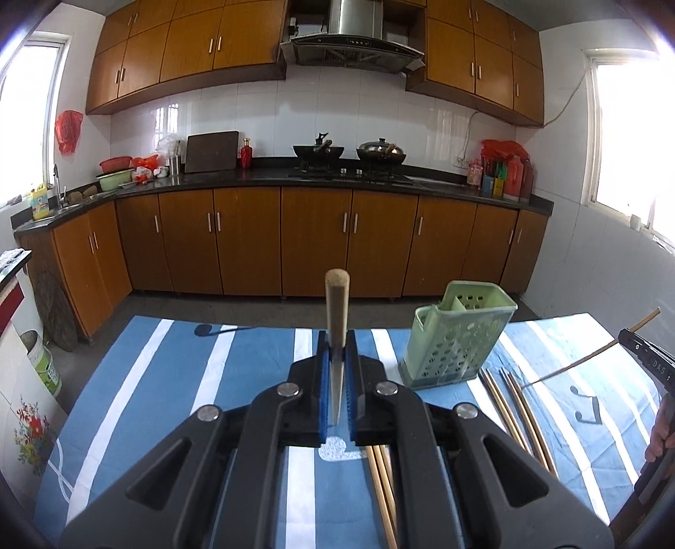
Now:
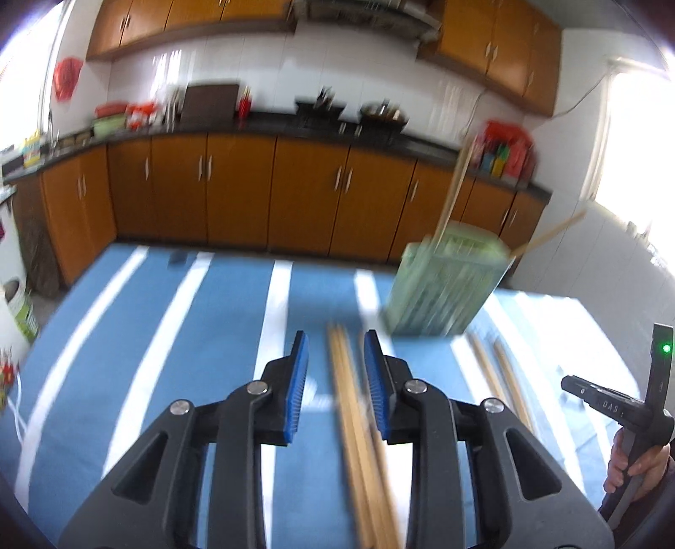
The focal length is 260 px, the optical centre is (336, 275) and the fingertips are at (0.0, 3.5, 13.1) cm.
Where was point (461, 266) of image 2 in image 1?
[468, 321]
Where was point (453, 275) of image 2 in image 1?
[463, 328]
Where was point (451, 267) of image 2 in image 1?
[459, 324]
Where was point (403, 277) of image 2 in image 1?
[417, 334]
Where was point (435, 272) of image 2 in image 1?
[445, 328]
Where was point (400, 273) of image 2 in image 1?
[415, 329]
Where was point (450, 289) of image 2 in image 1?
[462, 339]
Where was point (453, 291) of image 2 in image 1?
[465, 339]
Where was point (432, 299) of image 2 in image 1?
[446, 348]
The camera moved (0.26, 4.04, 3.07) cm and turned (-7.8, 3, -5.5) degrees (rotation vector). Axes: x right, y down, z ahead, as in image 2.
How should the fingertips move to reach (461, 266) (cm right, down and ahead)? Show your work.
Match in image 1: (468, 321)
Lens distortion: too large to triangulate
Depth ≈ 26.8 cm
Right of the camera ≈ 14.0 cm
Down from the camera ≈ -1.0 cm
Offset = (right, down, depth) − fingertips = (14.0, -1.0, 26.8) − (0.0, 3.5, 13.1) = (14.0, -4.5, 13.7) cm
Between the fingers? no
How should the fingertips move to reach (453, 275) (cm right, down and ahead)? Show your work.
Match in image 1: (463, 328)
Lens distortion: too large to triangulate
Depth ≈ 27.6 cm
Right of the camera ≈ 13.4 cm
Down from the camera ≈ 0.0 cm
Offset = (right, down, depth) − fingertips = (13.4, 0.0, 27.6) − (0.0, 3.5, 13.1) = (13.4, -3.5, 14.5) cm
Between the fingers? no
